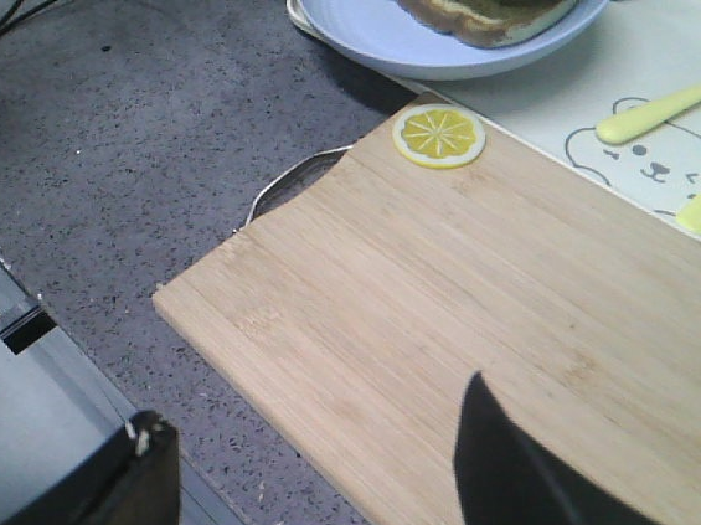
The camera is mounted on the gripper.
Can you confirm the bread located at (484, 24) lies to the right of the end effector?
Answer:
yep
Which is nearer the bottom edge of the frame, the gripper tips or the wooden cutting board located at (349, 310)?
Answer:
the gripper tips
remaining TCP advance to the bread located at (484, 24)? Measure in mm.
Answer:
361 mm
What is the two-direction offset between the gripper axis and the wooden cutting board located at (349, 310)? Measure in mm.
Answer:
right 22 mm, down 55 mm
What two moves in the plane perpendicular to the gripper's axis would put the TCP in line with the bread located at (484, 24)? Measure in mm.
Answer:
right 121 mm, up 89 mm
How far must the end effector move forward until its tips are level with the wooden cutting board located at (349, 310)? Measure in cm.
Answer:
19.8 cm
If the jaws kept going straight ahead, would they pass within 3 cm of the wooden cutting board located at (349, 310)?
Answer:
nope
